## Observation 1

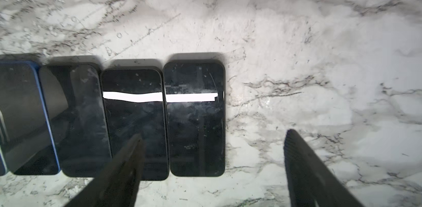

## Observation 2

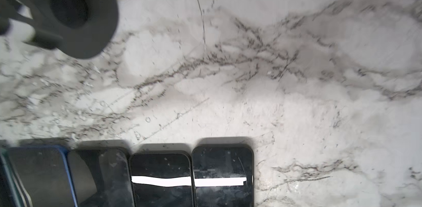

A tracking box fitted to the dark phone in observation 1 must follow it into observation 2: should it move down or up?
Down
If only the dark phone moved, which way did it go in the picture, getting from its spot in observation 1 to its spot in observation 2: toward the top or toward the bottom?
Toward the bottom
